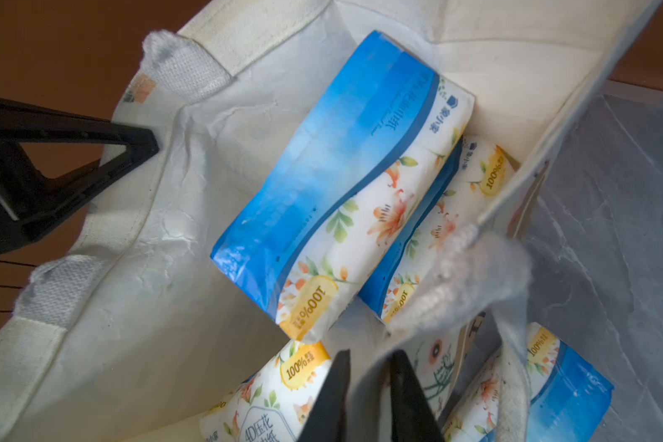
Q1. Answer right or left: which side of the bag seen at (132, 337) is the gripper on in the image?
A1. right

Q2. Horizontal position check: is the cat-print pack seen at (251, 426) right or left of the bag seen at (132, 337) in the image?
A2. right

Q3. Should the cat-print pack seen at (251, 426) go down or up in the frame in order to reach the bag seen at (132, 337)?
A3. up

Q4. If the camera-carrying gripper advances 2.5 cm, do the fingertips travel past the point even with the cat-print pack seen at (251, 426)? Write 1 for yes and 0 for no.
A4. 0

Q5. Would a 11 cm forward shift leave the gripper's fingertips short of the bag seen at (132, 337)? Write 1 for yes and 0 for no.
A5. 0

